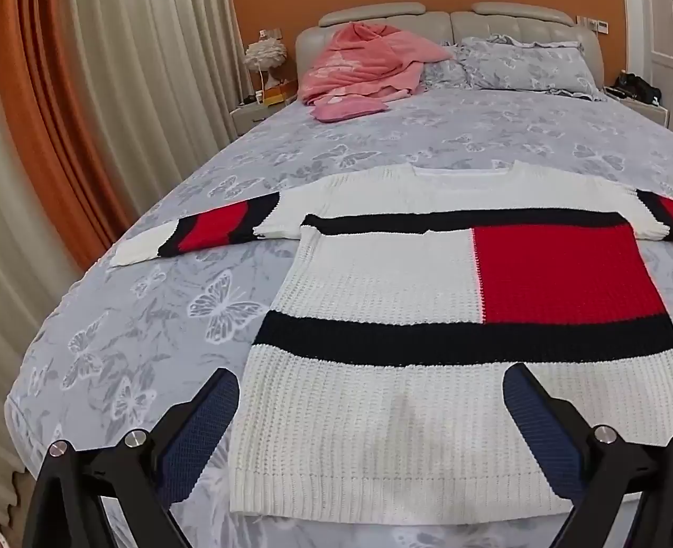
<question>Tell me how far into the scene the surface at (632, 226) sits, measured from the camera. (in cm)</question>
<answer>29.6 centimetres</answer>
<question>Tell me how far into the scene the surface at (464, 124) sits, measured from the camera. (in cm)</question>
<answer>76.0 centimetres</answer>
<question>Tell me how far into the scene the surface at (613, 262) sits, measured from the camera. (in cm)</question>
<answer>27.2 centimetres</answer>
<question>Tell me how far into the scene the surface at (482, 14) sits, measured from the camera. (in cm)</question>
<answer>124.0 centimetres</answer>
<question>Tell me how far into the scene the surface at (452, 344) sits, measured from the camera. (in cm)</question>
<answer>26.3 centimetres</answer>
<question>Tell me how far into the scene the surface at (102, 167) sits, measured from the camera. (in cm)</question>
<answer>101.0 centimetres</answer>
